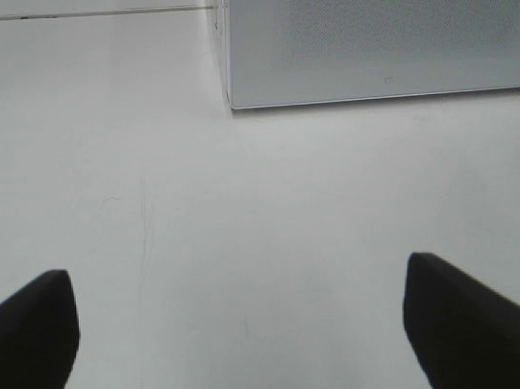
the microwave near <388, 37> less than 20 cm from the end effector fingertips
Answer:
Nope
